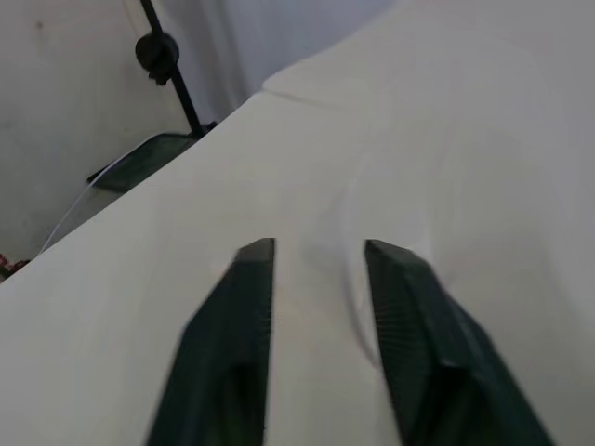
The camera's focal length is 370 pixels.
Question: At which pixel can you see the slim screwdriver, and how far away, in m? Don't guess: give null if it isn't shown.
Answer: null

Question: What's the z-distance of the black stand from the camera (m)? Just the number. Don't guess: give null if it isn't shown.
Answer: 0.829

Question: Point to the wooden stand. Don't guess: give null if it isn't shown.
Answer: null

